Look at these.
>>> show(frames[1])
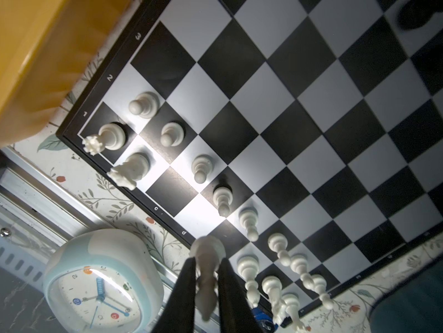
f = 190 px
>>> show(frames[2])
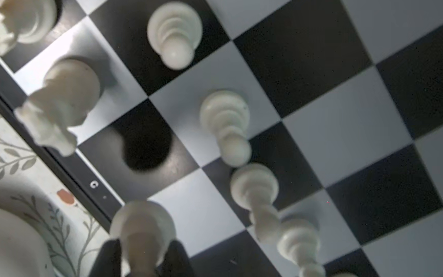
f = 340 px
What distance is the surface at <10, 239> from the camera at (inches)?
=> 5.2 inches
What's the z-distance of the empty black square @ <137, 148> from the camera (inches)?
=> 4.7 inches
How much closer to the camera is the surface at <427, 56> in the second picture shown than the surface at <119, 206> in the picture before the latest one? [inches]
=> 2.1 inches
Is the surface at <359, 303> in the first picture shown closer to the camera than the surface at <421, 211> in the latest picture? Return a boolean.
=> false
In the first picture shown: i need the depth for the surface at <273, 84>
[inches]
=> 5.0 inches
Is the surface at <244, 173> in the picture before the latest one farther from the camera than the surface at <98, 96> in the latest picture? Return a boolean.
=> true
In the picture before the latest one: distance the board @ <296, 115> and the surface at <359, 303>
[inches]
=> 8.7 inches
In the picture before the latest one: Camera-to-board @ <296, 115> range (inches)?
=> 5.3 inches
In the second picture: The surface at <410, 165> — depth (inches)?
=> 5.5 inches
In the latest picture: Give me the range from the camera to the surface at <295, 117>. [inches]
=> 4.8 inches
